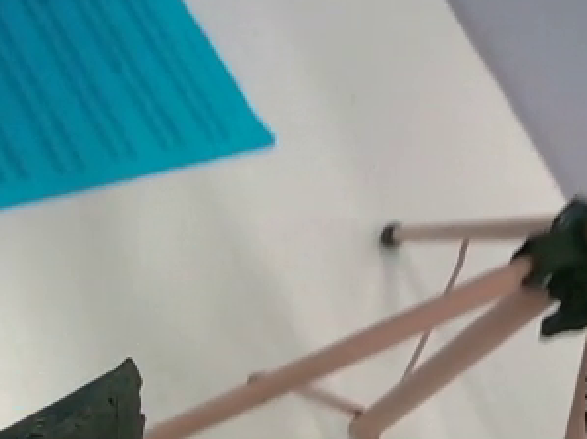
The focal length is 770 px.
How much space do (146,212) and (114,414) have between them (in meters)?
0.464

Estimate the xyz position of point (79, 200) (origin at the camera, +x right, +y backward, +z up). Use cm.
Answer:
(-15.1, -57.7, 1.2)

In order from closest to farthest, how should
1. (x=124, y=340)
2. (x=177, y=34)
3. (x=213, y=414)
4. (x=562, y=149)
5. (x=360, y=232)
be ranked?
(x=213, y=414) < (x=124, y=340) < (x=360, y=232) < (x=177, y=34) < (x=562, y=149)

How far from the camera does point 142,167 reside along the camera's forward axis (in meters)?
0.614

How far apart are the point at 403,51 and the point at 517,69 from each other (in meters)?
0.131

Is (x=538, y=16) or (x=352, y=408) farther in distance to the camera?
(x=538, y=16)

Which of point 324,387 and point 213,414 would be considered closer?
point 213,414

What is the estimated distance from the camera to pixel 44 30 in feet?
2.148

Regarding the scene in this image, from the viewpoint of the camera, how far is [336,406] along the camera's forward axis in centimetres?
55.3

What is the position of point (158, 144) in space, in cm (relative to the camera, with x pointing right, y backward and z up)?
(-10.5, -63.3, 5.8)

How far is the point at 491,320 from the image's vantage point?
14.70 inches

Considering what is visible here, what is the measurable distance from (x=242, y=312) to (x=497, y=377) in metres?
0.225

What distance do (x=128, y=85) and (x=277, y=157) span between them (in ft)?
0.436

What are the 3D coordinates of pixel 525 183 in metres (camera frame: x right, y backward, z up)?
(0.242, -0.791, 0.038)

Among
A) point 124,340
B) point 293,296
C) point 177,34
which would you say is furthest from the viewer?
point 177,34

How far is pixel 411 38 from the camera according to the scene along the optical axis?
2.796 ft

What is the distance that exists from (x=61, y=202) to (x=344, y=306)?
221mm

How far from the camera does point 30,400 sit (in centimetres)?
48.2

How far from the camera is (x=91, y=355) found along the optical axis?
1.682 ft

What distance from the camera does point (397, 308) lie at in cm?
62.9

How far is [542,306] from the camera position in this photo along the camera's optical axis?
340 millimetres

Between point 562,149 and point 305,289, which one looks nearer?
point 305,289

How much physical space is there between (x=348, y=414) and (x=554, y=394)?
0.204m
